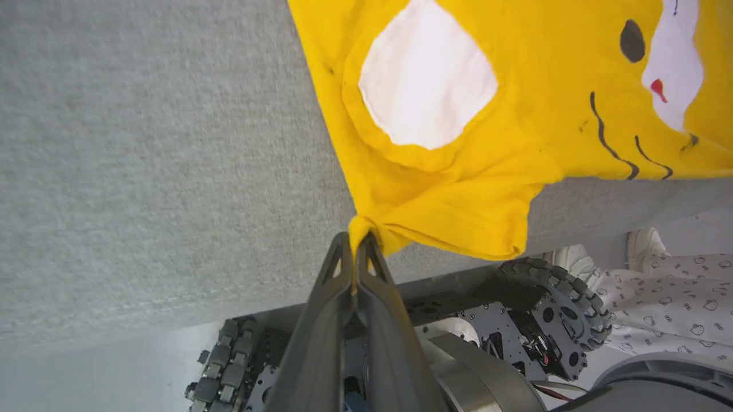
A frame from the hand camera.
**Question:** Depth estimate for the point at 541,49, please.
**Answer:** 6.3 inches.

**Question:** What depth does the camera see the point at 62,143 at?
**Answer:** 4.1 inches.

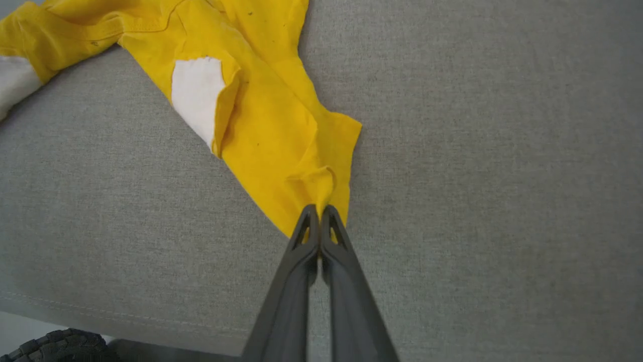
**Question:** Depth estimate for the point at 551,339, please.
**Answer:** 5.2 inches.

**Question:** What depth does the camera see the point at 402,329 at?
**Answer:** 5.4 inches.

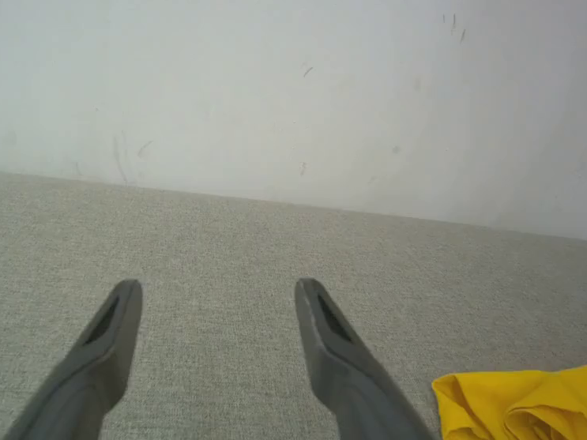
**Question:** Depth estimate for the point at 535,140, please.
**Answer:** 24.5 inches.

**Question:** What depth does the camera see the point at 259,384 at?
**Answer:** 8.5 inches.

